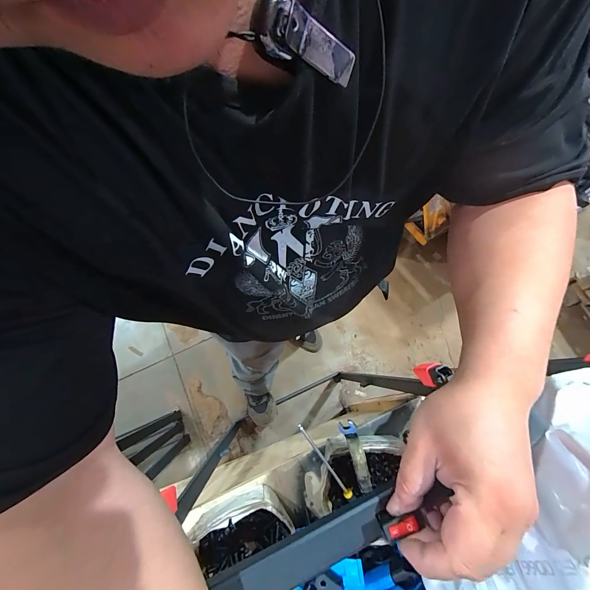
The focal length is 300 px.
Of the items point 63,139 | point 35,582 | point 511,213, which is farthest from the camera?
point 511,213

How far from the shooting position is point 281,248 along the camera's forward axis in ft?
0.976

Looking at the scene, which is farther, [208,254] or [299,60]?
[208,254]

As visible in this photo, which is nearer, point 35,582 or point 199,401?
point 35,582

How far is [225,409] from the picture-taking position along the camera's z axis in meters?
1.335

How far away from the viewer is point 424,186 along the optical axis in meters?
0.285

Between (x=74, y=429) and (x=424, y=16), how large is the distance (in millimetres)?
325

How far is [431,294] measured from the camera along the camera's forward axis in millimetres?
1450

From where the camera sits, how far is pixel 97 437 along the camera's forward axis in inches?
8.37

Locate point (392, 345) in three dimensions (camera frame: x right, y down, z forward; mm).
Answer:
(450, 233, 1380)

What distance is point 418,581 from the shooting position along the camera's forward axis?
438 millimetres

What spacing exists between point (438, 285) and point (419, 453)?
1.393 m

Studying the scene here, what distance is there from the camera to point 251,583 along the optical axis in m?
0.240

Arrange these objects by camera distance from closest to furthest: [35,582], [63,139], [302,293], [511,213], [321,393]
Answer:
[63,139] → [35,582] → [511,213] → [302,293] → [321,393]

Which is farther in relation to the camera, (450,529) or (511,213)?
(511,213)

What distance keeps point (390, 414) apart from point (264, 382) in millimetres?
660

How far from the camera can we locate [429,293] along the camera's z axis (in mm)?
1451

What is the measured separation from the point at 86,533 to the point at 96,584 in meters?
0.028

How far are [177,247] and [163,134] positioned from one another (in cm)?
7.3

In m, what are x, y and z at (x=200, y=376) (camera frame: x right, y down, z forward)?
(-0.420, 0.361, 1.323)

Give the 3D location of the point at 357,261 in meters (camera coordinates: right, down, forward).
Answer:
(0.076, -0.040, 0.360)

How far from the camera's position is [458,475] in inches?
7.82
